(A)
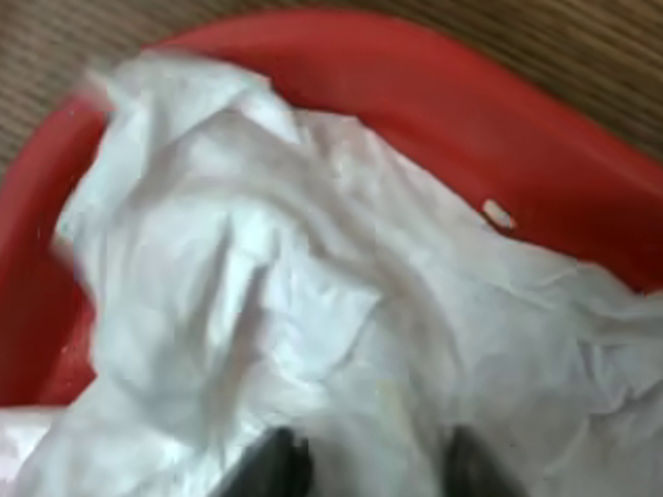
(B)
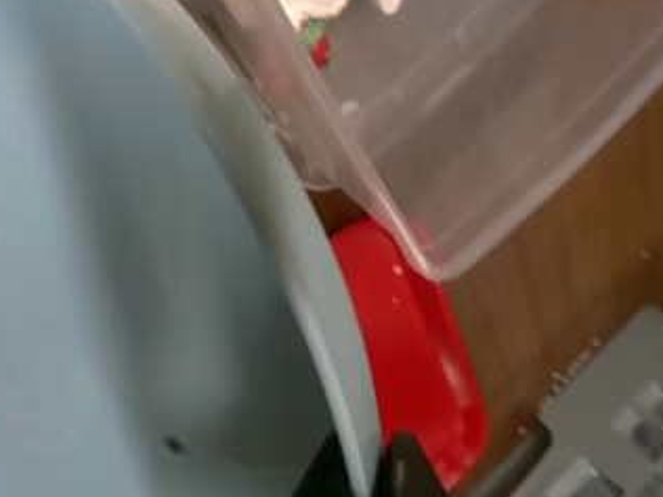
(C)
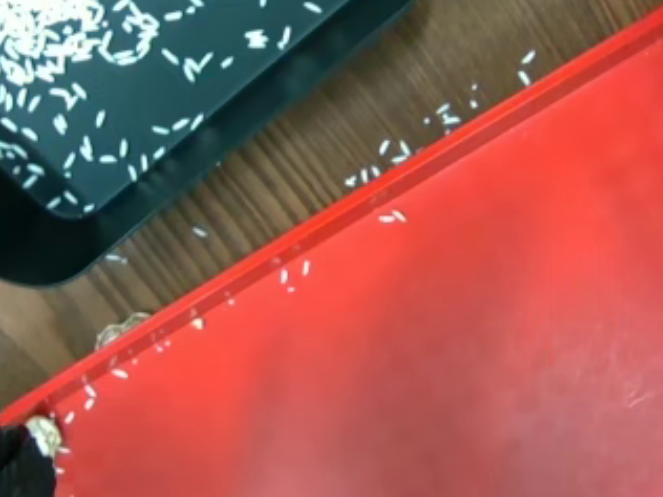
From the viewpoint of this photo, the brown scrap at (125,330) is 292mm away.
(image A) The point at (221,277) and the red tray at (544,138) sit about 48mm from each other.
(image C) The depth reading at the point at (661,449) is 320mm.
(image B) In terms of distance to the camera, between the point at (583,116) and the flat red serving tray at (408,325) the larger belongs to the flat red serving tray at (408,325).
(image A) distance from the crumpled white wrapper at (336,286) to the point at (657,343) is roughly 49mm
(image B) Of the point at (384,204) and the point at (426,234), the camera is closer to the point at (384,204).
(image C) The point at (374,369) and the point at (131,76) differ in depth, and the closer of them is the point at (131,76).
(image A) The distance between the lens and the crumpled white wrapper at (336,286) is 90mm.
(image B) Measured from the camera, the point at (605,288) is 571mm away.
